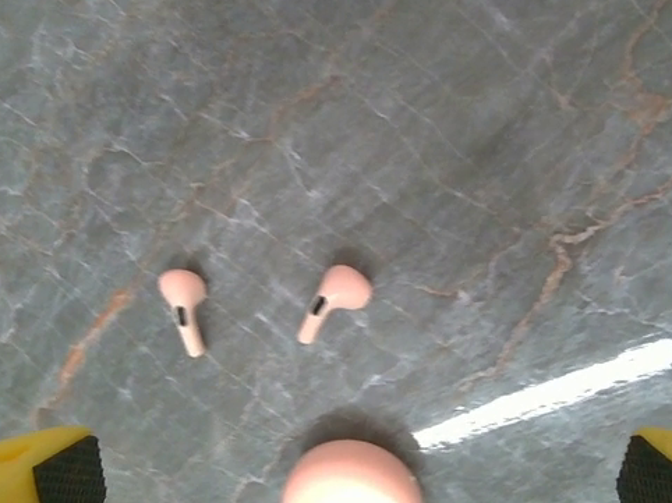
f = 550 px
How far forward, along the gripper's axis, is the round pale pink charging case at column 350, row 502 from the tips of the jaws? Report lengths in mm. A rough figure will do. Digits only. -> 55
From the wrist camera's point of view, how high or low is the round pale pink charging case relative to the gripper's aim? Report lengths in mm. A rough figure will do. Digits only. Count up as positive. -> -80
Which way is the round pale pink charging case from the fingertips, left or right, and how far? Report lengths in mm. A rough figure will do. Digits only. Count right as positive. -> -3
